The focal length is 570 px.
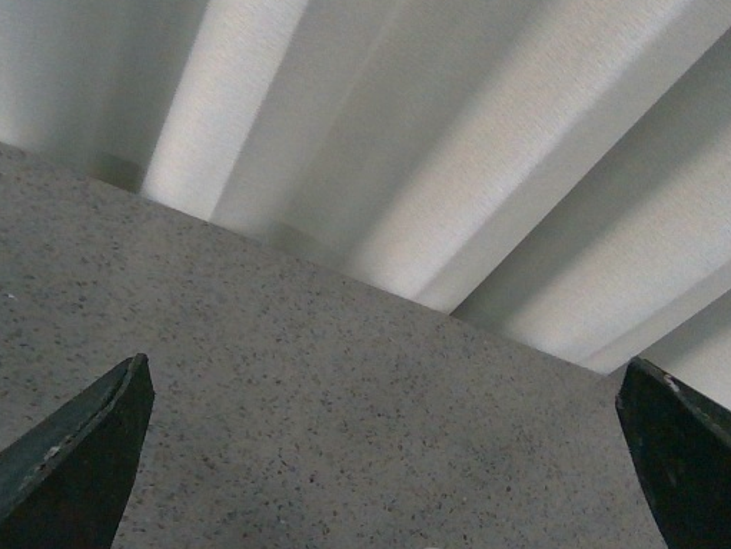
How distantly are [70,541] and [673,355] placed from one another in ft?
1.779

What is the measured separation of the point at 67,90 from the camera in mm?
311

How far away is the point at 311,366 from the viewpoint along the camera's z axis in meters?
0.322

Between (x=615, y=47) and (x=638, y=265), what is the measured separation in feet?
0.568

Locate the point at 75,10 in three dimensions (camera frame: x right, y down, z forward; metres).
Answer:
(-0.149, -0.135, 0.279)

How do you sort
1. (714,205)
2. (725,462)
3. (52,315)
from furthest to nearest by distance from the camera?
(714,205) → (52,315) → (725,462)

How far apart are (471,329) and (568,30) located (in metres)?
0.214

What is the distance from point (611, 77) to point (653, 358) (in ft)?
1.069

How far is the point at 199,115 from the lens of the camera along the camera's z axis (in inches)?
12.15

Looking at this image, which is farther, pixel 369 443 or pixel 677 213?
pixel 677 213

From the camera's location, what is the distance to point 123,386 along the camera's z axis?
0.085m

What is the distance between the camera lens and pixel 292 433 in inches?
11.30

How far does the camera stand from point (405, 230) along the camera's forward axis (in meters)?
0.393

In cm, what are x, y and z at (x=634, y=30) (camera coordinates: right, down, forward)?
(12.6, -11.4, 27.1)

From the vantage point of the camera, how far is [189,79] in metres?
0.304

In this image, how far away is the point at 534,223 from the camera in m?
0.382

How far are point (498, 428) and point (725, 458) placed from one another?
0.305 m

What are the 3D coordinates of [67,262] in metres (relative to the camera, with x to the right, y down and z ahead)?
(-0.152, -0.006, 0.283)

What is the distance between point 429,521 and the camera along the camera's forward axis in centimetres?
29.7

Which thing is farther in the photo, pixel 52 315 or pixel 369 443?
pixel 369 443

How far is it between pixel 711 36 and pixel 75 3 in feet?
1.045

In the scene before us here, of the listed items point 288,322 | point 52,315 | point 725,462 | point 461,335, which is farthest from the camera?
point 461,335

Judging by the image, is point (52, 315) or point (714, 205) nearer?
point (52, 315)
